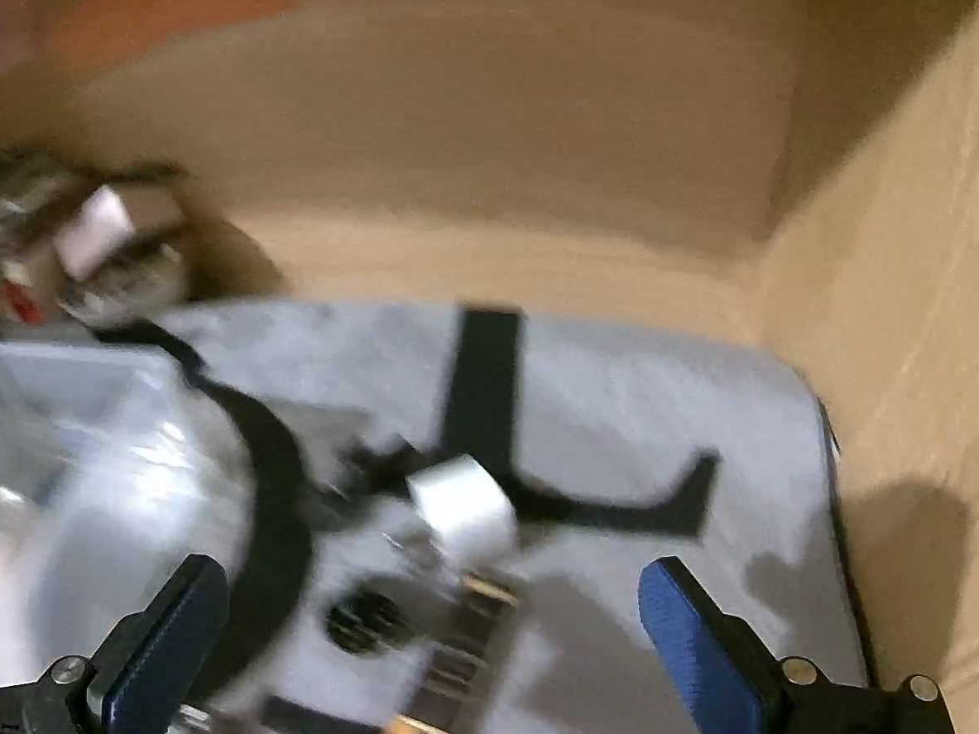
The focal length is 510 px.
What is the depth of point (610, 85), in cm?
24.7
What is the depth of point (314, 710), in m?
0.16
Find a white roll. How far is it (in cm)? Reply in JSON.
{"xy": [462, 508], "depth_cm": 18.9}
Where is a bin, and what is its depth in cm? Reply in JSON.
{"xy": [30, 405], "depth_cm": 23.7}
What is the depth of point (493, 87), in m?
0.26
